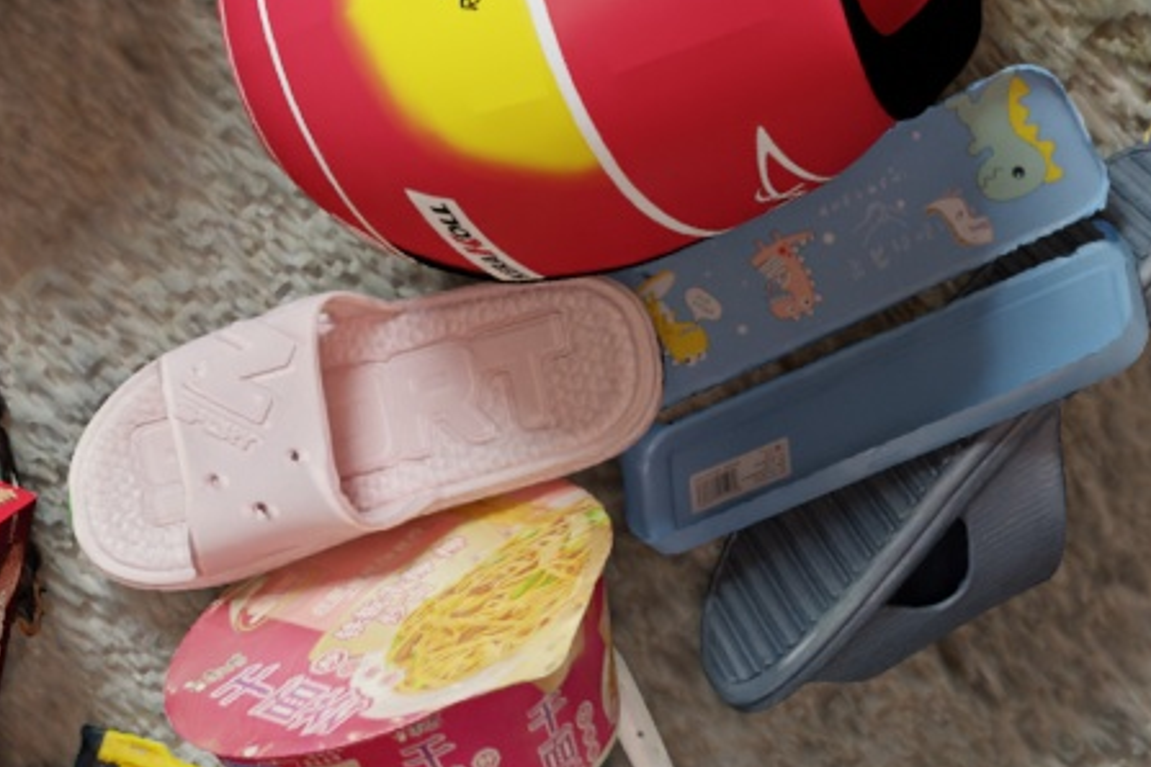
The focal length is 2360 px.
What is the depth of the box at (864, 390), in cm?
87.0
